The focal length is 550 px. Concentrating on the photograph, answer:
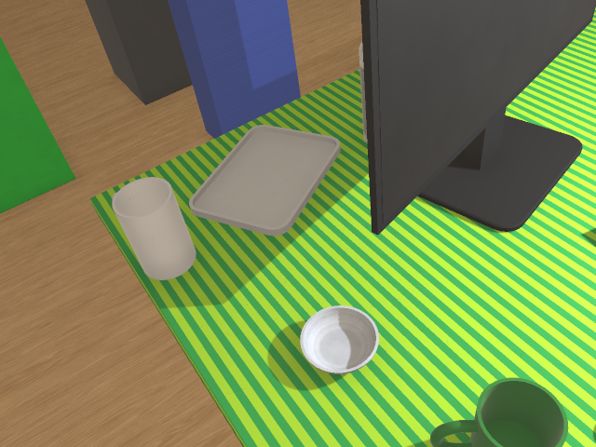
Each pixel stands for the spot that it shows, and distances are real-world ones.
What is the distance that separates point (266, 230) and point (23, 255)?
125.5 centimetres

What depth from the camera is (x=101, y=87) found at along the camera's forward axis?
94.22 inches

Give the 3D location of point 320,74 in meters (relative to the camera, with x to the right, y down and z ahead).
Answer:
(0.093, -0.609, 2.233)

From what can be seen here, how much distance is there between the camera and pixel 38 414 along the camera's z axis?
128.4 centimetres

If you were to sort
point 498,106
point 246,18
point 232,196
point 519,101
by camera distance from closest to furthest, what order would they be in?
point 498,106 < point 232,196 < point 519,101 < point 246,18

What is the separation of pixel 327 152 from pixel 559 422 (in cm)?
50.3

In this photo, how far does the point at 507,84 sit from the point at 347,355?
380 mm

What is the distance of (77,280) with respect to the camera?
157.7 cm

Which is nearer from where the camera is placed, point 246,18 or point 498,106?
point 498,106

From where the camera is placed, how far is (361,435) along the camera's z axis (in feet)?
1.706

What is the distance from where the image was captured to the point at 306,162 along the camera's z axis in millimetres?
822

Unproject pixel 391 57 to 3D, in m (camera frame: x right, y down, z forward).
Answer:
(0.077, -0.136, 0.450)

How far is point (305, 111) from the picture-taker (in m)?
0.927

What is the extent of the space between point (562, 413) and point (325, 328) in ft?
0.816

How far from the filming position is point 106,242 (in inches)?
66.03

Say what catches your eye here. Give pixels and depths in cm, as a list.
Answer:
- mug (155,229): 63.4 cm
- monitor (453,97): 57.0 cm
- bowl (339,339): 59.4 cm
- tray (266,179): 80.6 cm

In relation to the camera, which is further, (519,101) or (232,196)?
(519,101)

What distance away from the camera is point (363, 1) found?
0.402m
